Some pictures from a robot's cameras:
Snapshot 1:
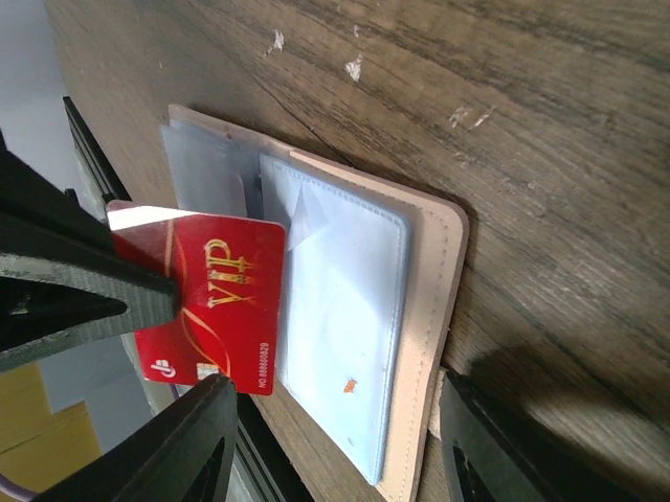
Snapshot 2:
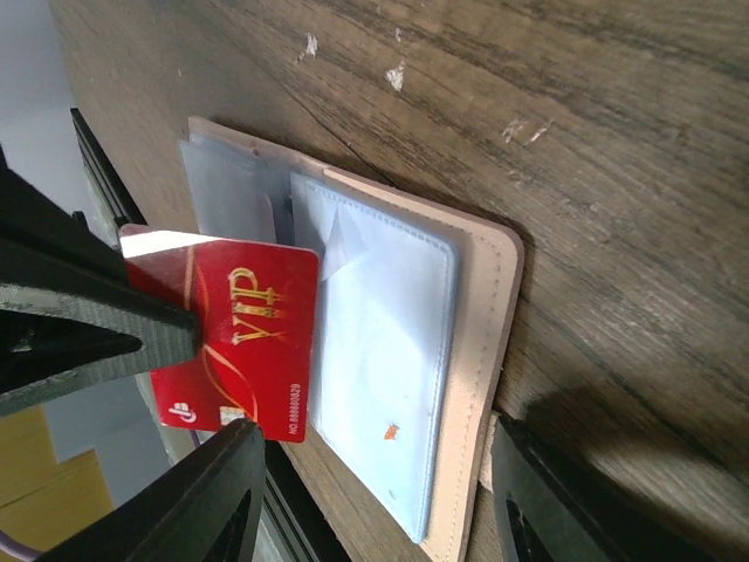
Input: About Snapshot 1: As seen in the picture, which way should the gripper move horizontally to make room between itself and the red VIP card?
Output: Right.
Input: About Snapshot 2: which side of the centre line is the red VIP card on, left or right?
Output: Left.
